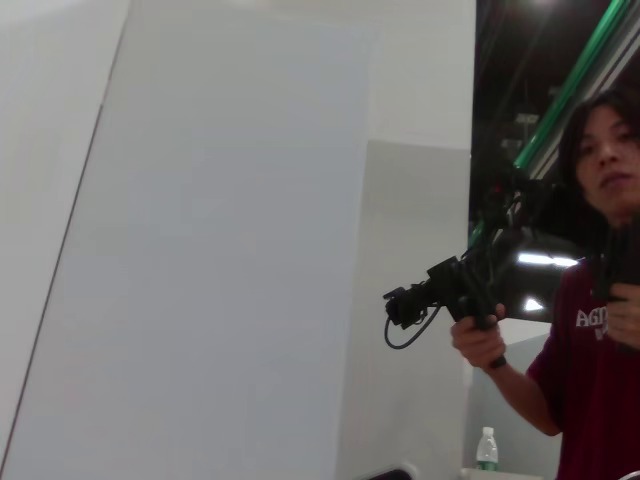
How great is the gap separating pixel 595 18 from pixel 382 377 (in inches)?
172.45

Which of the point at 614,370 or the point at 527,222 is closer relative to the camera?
the point at 614,370

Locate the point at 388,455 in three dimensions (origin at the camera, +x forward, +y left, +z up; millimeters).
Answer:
(1776, -217, -615)

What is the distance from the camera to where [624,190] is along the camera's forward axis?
3.620ft

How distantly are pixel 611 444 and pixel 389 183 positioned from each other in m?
1.257

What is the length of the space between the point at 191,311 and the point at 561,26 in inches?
208.40

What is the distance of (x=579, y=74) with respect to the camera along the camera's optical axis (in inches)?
193.87

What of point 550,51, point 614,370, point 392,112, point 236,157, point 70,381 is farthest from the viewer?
point 550,51

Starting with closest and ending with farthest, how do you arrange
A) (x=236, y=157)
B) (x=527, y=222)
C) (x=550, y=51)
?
(x=236, y=157) → (x=527, y=222) → (x=550, y=51)

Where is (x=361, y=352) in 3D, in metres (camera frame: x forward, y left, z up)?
(1.889, -0.149, -0.339)

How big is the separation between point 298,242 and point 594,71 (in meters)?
4.715

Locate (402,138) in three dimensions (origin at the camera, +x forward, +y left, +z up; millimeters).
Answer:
(2206, -322, 380)

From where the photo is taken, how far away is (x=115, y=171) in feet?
2.799

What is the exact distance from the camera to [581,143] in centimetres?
117.9

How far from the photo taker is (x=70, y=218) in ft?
2.701

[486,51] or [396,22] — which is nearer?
[396,22]

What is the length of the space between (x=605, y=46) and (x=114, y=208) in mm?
4748

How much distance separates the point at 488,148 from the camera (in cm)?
665.4

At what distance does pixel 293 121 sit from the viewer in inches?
36.19

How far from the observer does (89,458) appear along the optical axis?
28.97 inches

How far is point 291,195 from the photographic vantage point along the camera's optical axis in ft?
2.877

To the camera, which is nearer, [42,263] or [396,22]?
[42,263]

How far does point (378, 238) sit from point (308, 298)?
1.257 meters
